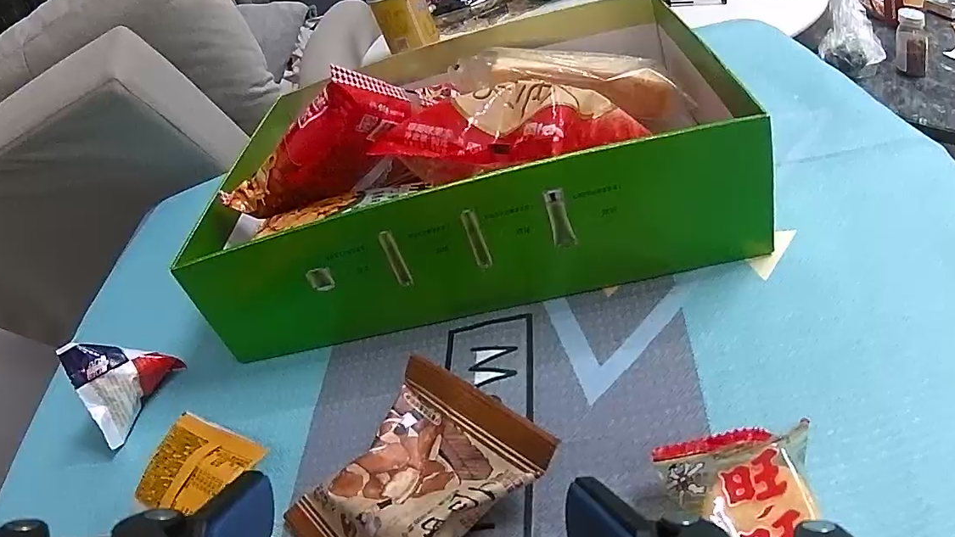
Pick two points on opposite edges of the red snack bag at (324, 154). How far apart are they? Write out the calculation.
Physical size: about 4.5 cm
Opposite edges: (290, 126), (358, 183)
Size in pixels = sqrt((358 - 290)^2 + (183 - 126)^2) = 89 px
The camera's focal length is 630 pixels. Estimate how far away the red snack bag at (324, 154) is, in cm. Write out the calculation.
Depth = focal length * physical size / size in pixels = 630 * 4.5 / 89 = 31.9 cm
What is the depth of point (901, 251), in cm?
21.5
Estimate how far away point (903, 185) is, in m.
0.239
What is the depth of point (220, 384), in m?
0.322
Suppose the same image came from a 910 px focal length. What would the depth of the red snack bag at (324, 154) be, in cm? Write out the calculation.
Depth = focal length * physical size / size in pixels = 910 * 4.5 / 89 = 46.0 cm
